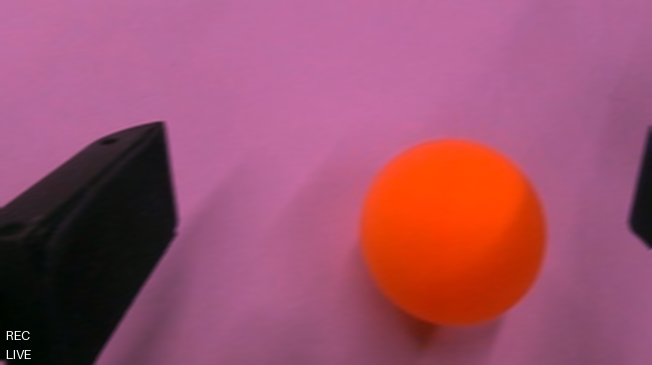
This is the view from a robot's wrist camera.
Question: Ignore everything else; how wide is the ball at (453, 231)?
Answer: Roughly 3.8 cm.

